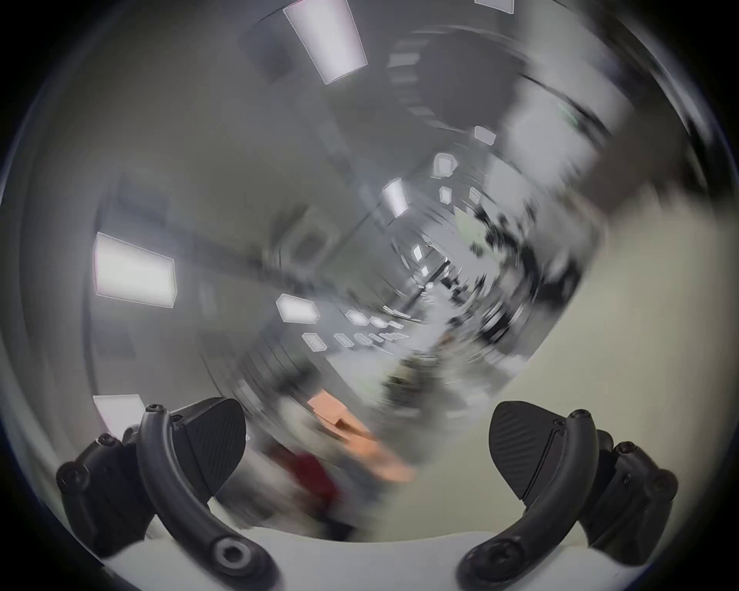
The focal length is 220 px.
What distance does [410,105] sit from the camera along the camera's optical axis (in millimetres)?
1301

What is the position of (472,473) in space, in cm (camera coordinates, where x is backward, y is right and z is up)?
(-48.9, 32.5, -55.7)

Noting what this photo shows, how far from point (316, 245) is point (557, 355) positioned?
3.689m

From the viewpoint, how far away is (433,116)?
118.5 cm

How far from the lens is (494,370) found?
2569 mm

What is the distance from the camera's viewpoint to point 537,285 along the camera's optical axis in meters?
2.062

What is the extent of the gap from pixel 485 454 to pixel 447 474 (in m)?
0.192

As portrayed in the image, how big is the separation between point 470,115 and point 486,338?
11.674 ft

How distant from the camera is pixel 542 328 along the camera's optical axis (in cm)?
197.7

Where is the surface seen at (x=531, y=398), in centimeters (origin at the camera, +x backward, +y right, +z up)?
(-55.2, 54.4, -34.3)

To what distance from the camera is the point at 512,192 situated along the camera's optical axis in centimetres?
246.9

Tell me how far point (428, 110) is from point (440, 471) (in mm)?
2103

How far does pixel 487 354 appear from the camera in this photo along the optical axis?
355.6cm

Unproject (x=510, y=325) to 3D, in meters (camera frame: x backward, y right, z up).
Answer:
(-3.370, 2.526, -0.512)

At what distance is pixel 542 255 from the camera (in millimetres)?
3058

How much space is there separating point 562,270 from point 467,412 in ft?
6.604

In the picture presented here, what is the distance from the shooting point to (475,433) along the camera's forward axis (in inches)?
28.55
